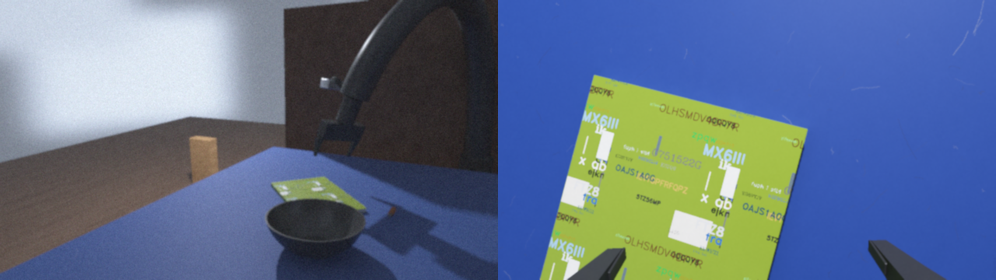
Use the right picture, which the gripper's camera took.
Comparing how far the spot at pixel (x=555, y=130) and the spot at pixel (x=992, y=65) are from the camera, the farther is the spot at pixel (x=555, y=130).
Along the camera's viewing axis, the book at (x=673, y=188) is 10 in out.
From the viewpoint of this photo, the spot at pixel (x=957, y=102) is 9 in away.
